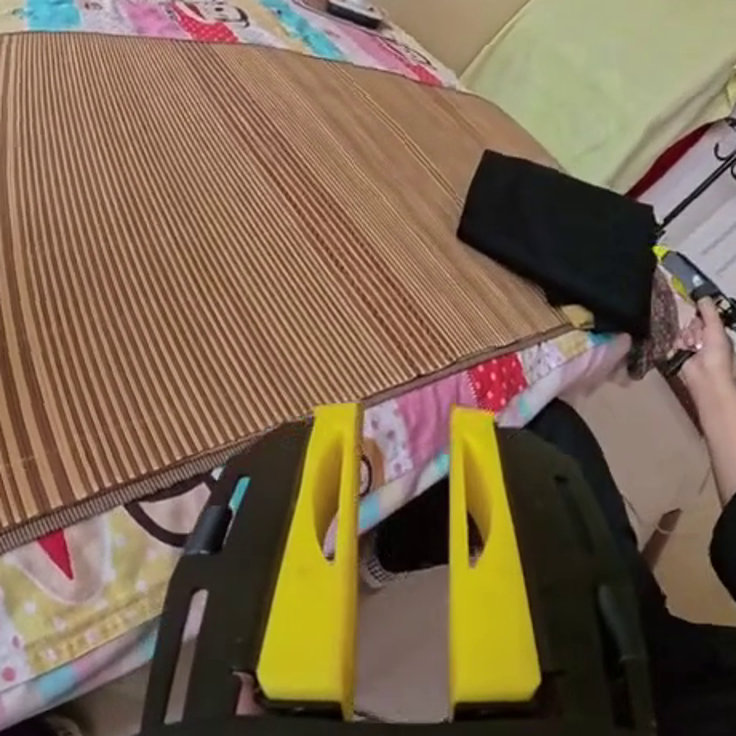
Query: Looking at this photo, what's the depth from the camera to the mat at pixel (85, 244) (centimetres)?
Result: About 36.0 centimetres from the camera.
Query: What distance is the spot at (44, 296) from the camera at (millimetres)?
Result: Depth: 314 millimetres.
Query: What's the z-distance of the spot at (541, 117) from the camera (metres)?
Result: I'd estimate 1.885 metres.
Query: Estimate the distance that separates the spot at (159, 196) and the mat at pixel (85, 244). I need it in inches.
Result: Around 4.2 inches.
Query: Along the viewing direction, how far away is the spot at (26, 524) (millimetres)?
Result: Depth: 219 millimetres.
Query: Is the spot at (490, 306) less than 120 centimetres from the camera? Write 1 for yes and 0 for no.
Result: 1
